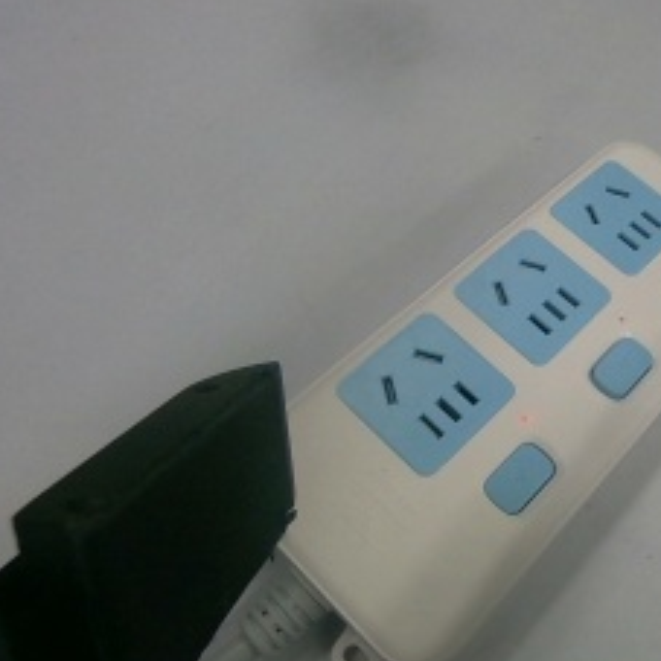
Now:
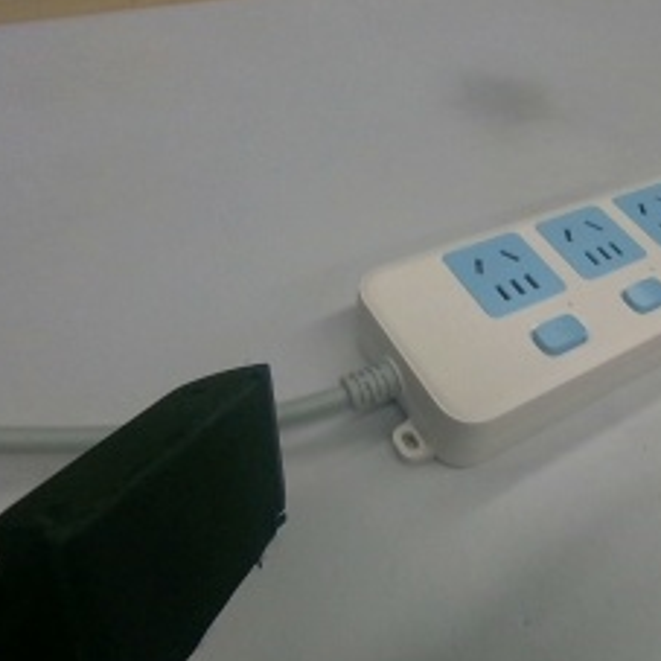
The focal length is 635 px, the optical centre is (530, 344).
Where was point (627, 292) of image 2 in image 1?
[596, 371]
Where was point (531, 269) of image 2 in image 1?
[462, 371]
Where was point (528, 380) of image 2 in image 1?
[492, 570]
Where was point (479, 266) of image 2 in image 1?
[389, 389]
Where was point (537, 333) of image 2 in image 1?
[490, 486]
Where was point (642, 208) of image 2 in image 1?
[591, 213]
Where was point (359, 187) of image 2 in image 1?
[202, 244]
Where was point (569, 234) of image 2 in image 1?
[502, 291]
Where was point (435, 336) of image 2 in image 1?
[351, 533]
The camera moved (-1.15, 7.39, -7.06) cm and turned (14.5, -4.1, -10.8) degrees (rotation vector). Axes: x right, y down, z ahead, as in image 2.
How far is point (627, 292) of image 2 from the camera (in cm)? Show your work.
In image 1: (596, 371)
Lens distortion: small
Without the rotation = (596, 371) rotated by (-14.5, 4.1, 10.8) degrees = (624, 555)
Shift in y = 555 − 292 = 263 px
Pixels from centre = 555 − 344 = 211 px
Depth = (focal length × move down − pixels from centre × move ahead) ÷ shift = (635 × 7.39 − 211 × (-7.06)) ÷ 263 = (4692.65 − (-1489.66)) ÷ 263 = 6182.31 ÷ 263 = 23.5 cm
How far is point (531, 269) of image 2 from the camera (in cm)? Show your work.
In image 1: (462, 371)
Lens distortion: small
Without the rotation = (462, 371) rotated by (-14.5, 4.1, 10.8) degrees = (486, 526)
Shift in y = 526 − 269 = 257 px
Pixels from centre = 526 − 344 = 182 px
Depth = (focal length × move down − pixels from centre × move ahead) ÷ shift = (635 × 7.39 − 182 × (-7.06)) ÷ 257 = (4692.65 − (-1284.92)) ÷ 257 = 5977.57 ÷ 257 = 23.3 cm
